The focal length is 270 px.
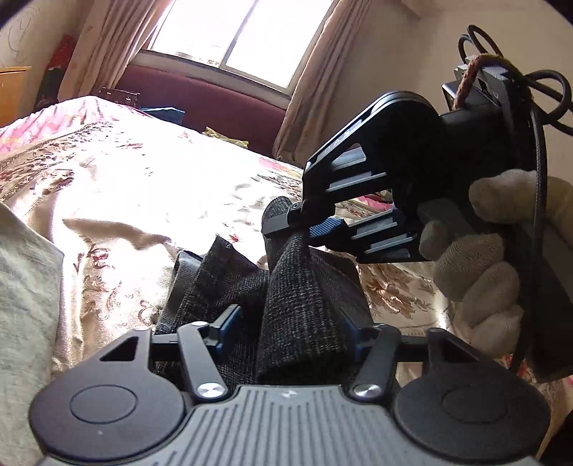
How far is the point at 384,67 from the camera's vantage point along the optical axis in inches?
75.86

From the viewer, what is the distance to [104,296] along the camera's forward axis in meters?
0.192

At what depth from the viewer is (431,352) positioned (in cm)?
7.6

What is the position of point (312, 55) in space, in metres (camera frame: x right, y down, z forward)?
(0.203, -1.609, 1.776)

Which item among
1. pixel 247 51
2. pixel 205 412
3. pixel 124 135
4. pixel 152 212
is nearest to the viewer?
pixel 205 412

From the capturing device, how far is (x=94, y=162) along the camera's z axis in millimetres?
418

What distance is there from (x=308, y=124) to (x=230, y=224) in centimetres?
187.2

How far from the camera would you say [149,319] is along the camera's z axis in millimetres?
198

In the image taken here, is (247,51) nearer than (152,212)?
No

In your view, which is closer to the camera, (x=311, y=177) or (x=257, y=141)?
(x=311, y=177)

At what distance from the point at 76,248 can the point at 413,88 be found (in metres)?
2.494

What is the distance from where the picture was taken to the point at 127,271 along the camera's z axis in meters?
0.232

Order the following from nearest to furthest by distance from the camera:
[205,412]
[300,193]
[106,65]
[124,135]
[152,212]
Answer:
[205,412]
[152,212]
[124,135]
[300,193]
[106,65]

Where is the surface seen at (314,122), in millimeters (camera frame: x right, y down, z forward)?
(219, -1061, 2042)

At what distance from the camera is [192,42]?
172.2 centimetres

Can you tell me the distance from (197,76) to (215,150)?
1423mm

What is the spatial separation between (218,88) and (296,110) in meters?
0.661

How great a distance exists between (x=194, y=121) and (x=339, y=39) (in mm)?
1429

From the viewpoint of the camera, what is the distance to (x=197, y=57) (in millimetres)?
1808

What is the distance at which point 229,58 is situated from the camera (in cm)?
188.5

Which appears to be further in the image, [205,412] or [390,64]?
[390,64]

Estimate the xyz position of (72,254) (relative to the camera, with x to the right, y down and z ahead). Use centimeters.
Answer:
(-21.7, 0.4, 20.4)

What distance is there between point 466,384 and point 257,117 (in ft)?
7.357
